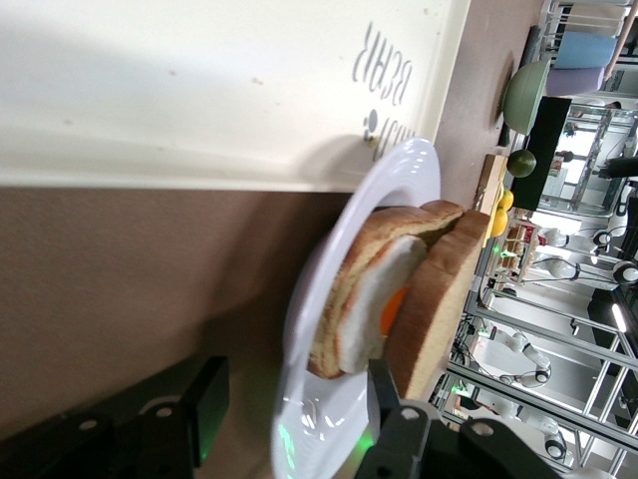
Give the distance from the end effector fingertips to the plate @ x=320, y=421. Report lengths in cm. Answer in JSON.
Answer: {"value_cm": 7.6}
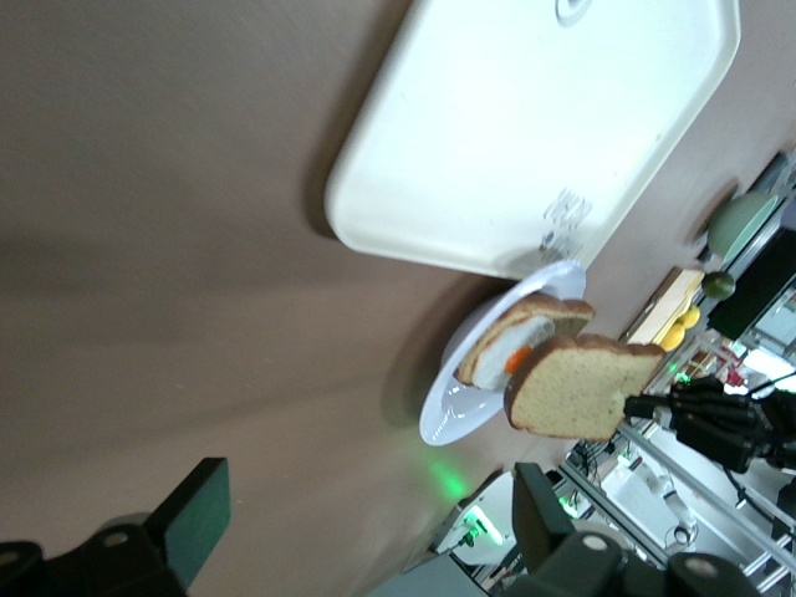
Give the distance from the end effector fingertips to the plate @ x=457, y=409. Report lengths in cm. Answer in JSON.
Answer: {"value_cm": 31.7}
